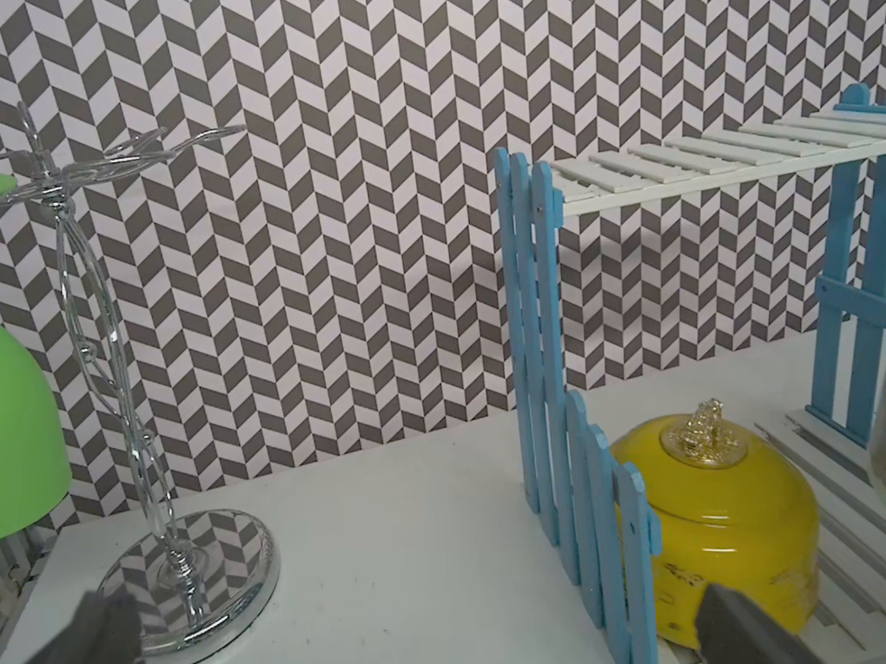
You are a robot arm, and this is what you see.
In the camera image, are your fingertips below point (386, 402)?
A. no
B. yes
B

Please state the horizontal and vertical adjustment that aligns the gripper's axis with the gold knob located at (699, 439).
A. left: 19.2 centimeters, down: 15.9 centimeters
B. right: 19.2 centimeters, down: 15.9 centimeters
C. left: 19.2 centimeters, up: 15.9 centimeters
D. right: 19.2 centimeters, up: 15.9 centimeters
B

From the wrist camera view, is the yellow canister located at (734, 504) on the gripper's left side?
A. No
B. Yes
A

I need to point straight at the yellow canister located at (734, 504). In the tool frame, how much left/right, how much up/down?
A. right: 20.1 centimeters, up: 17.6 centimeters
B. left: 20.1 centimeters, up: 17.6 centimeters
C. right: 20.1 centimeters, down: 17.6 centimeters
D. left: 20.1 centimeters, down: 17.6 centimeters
C

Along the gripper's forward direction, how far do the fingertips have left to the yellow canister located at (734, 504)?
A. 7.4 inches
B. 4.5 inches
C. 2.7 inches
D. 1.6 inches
A

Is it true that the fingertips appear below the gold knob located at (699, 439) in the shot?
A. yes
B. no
A

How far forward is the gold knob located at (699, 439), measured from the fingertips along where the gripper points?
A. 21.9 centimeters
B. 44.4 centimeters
A

